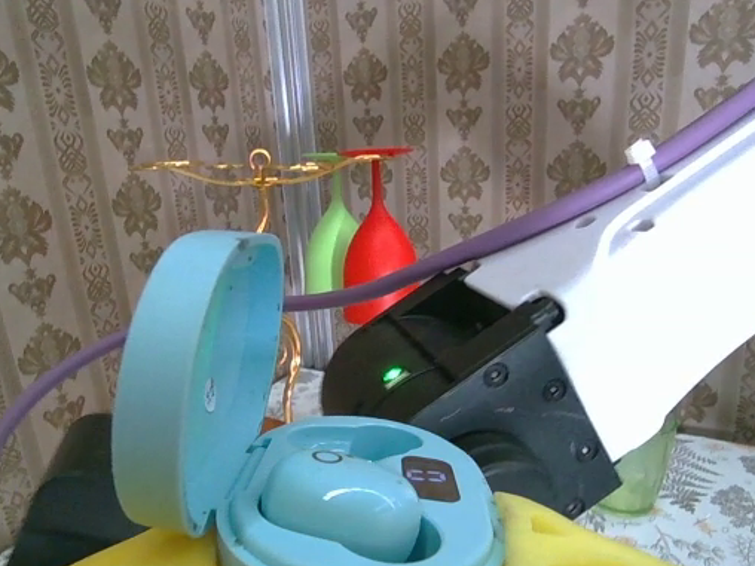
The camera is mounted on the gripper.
> If you cropped rows off the top of the photo one at a time, which of the lid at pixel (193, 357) or the pale blue earbud at pixel (333, 495) would disappear first?
the lid
> Counting pixel columns from the left edge, does the lid come after the middle column?
no
> From the camera's view, which of left or right makes the statement 'the lid lies to the ___ of the pale blue earbud at pixel (333, 495)' untrue?
right
> Scanning the photo bottom row first and moving up, which gets encountered earlier, the pale blue earbud at pixel (333, 495) or the lid?
the pale blue earbud
